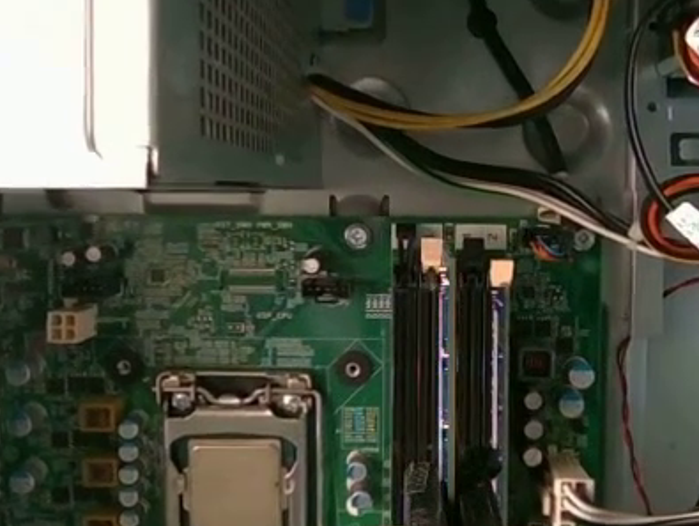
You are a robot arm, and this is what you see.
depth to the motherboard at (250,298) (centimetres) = 23.2
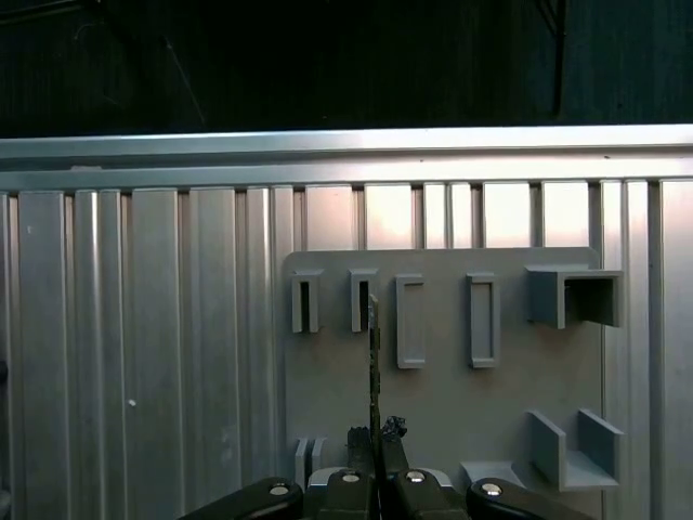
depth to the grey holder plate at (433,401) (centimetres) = 28.3
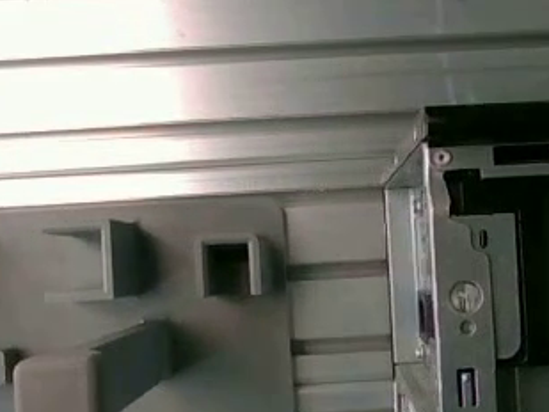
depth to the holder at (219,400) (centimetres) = 36.9
